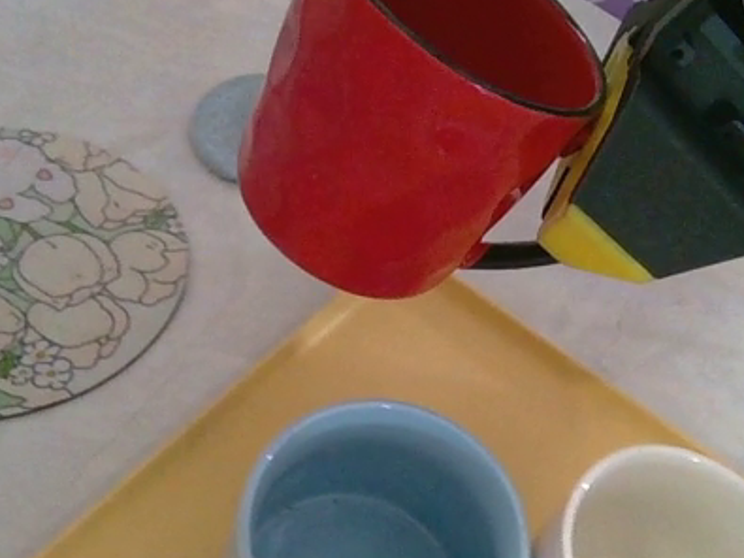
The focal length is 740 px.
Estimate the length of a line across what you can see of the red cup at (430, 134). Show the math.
Physical size ≈ 7.7 cm
Endpoints: (288, 13), (512, 204)
Size in pixels = √((512 − 288)² + (204 − 13)²) = 294 px
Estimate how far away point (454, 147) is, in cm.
18.4
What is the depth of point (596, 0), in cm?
69.1
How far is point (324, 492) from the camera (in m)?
0.302
